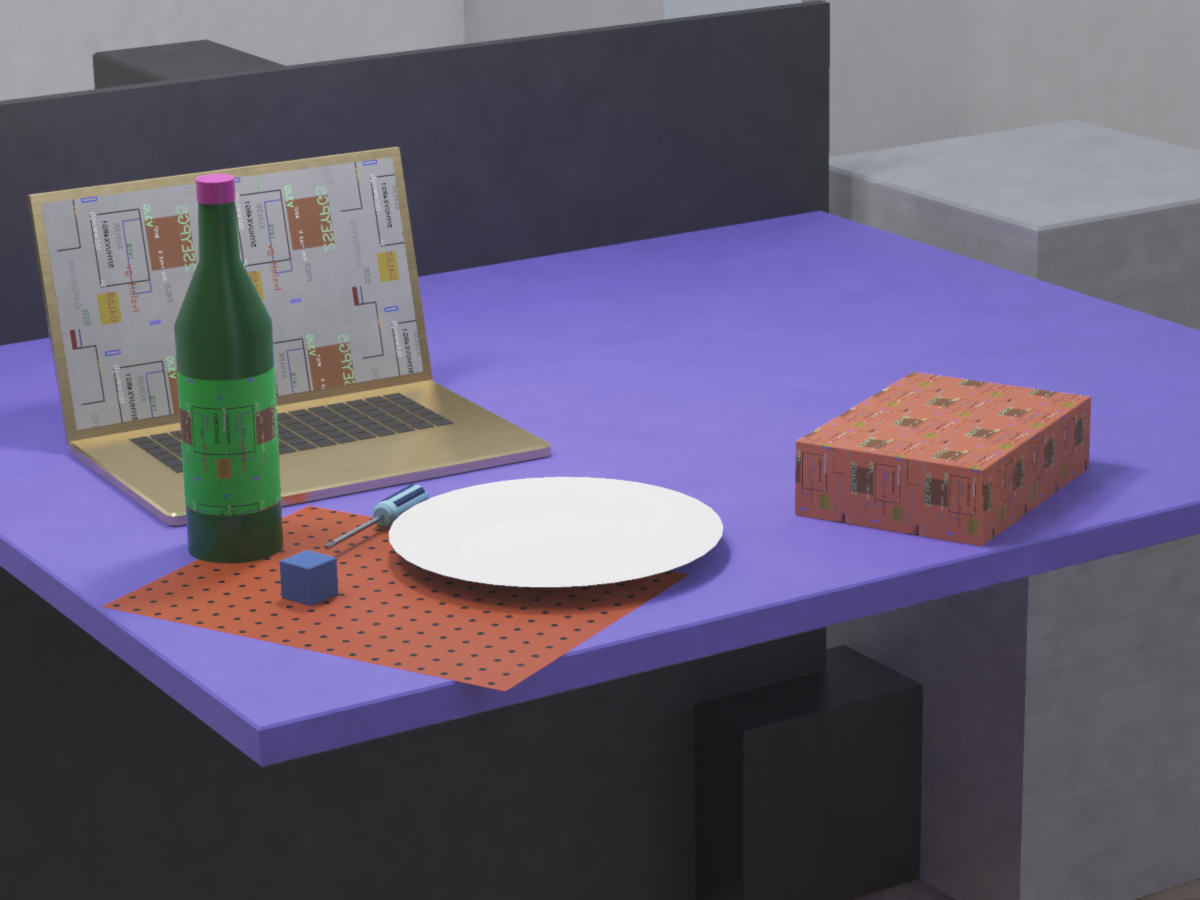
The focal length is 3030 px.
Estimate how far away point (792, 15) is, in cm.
341.7
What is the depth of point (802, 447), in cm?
245.3
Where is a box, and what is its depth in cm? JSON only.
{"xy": [943, 457], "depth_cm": 240.6}
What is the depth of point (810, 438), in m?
2.460
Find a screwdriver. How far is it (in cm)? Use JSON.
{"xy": [388, 511], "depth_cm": 244.9}
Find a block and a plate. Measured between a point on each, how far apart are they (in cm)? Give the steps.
Block: at (309, 577), depth: about 228.5 cm
Plate: at (555, 532), depth: about 243.2 cm
Difference across the image: about 18.6 cm
Depth difference = 243.2 - 228.5 = 14.7 cm
Straight-line distance = sqrt(difference across the image^2 + depth difference^2) = sqrt(18.6^2 + 14.7^2) = 23.7 cm
